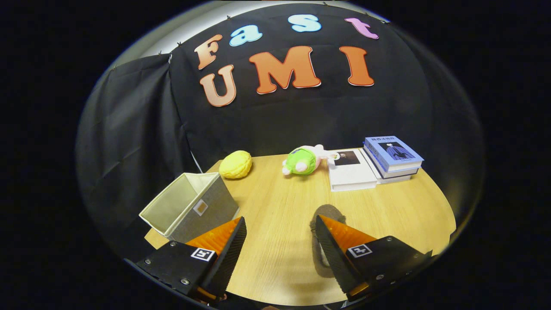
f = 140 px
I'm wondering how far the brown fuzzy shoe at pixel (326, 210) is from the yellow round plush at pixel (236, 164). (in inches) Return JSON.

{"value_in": 17.7}

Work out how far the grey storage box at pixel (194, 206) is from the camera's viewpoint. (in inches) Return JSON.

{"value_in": 9.9}

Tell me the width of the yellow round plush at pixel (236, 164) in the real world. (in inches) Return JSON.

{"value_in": 5.7}

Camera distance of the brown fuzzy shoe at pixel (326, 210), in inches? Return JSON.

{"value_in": 11.5}

